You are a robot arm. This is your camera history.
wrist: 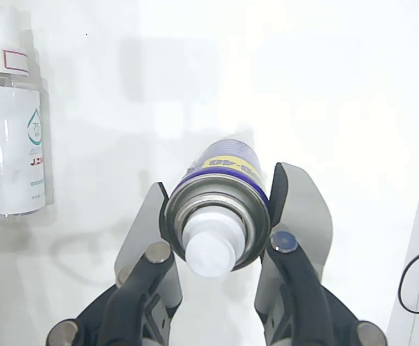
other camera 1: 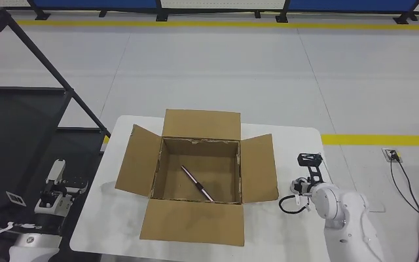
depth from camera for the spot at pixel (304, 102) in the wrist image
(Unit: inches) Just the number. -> 7.6
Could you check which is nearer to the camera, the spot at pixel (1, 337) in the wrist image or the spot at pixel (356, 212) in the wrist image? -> spot at pixel (356, 212) in the wrist image
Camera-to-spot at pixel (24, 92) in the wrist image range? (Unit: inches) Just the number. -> 7.1
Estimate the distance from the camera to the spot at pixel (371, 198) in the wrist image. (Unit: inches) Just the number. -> 8.1
